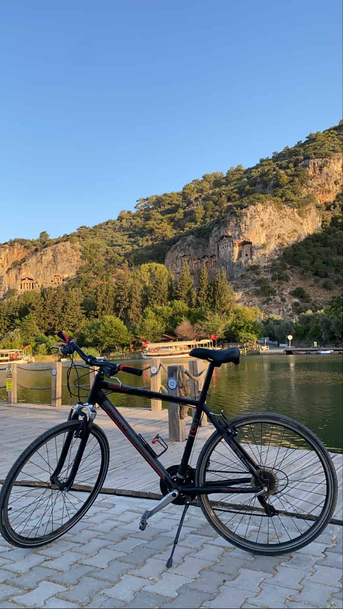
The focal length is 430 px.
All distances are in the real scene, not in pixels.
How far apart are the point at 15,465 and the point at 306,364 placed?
28.3 m

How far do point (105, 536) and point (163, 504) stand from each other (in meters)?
0.46

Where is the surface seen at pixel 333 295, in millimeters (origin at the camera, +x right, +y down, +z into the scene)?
(23026, -1327, 61750)

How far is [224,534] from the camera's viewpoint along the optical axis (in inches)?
89.4

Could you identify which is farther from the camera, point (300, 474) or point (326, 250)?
point (326, 250)

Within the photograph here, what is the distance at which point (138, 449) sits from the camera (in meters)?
2.47

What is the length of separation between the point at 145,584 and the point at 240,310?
52.4 m

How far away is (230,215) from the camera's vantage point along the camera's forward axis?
72.3m

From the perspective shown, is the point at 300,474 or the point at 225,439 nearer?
the point at 225,439

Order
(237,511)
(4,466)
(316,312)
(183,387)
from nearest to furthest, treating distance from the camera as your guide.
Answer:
(237,511) < (4,466) < (183,387) < (316,312)

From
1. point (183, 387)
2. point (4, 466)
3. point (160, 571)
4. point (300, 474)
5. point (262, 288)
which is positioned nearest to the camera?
point (160, 571)

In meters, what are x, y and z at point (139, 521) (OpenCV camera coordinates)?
(-0.20, 1.39, 2.77)

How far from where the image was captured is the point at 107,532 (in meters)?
2.55

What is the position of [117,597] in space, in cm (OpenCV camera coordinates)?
(-23, 123, 182)

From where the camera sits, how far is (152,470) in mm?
4234

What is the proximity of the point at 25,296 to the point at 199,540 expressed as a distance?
6425 centimetres

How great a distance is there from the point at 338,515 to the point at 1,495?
2.08 metres

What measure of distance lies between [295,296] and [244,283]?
790cm

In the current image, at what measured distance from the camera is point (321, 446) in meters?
2.25

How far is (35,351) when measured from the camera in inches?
1727

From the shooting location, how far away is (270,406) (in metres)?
12.7

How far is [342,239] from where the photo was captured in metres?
72.3

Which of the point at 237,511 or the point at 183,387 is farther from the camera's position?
the point at 183,387
